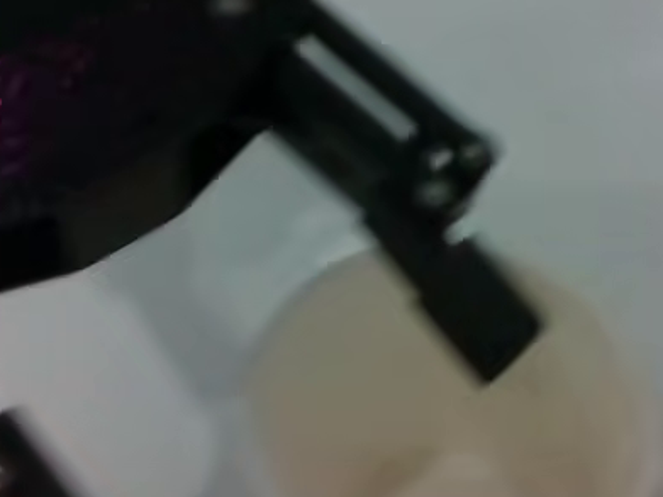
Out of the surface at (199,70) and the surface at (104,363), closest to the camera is the surface at (199,70).
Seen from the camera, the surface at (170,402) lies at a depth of 0.284 m.
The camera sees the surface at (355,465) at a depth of 0.244 m.
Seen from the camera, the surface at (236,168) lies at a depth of 0.332 m.
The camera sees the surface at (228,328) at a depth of 0.297 m.
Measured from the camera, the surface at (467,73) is 0.353 m away.
